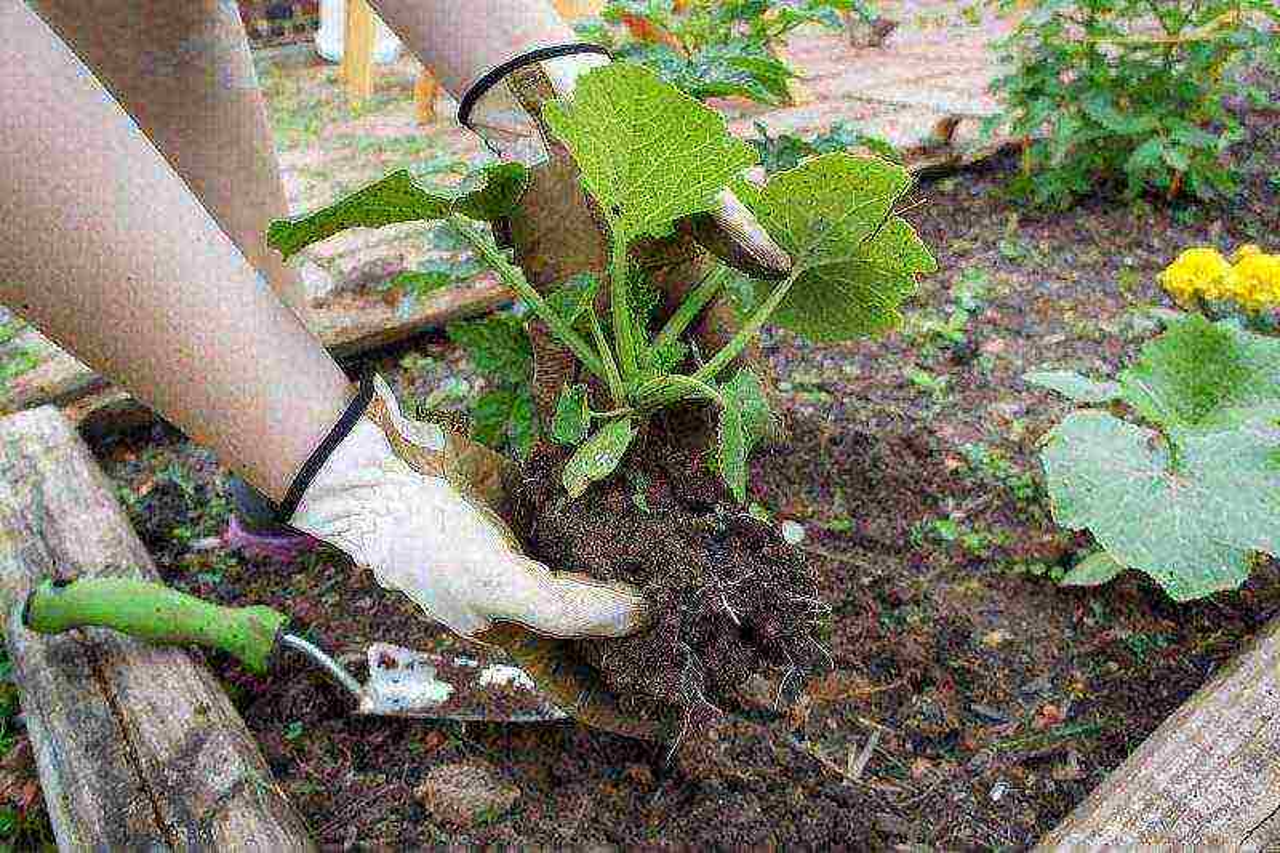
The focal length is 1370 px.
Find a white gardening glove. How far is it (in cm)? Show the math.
Location: (439, 527)
Edge pixels: (320, 447), (618, 636)
Apparent size = √((618 − 320)² + (636 − 447)²) = 353 px
Actual size ≈ 14.3 cm
Distance from the camera = focal length × actual size / apparent size = 1370 × 14.3 / 353 = 55.5 cm
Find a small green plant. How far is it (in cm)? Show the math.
Location: (644, 207)
Edge pixels: (274, 226), (932, 269)
Apparent size = √((932 − 274)² + (269 − 226)²) = 659 px
Actual size ≈ 27.9 cm
Distance from the camera = focal length × actual size / apparent size = 1370 × 27.9 / 659 = 58.0 cm
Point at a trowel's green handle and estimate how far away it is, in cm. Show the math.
Location: (157, 616)
Edge pixels: (29, 597), (279, 632)
Apparent size = √((279 − 29)² + (632 − 597)²) = 252 px
Actual size ≈ 12.8 cm
Distance from the camera = focal length × actual size / apparent size = 1370 × 12.8 / 252 = 69.6 cm
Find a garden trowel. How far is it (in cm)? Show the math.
Location: (386, 664)
Edge pixels: (31, 597), (674, 722)
Apparent size = √((674 − 31)² + (722 − 597)²) = 655 px
Actual size ≈ 33.1 cm
Distance from the camera = focal length × actual size / apparent size = 1370 × 33.1 / 655 = 69.2 cm
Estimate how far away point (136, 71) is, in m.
0.75
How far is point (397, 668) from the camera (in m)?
0.70
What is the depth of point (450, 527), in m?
0.56
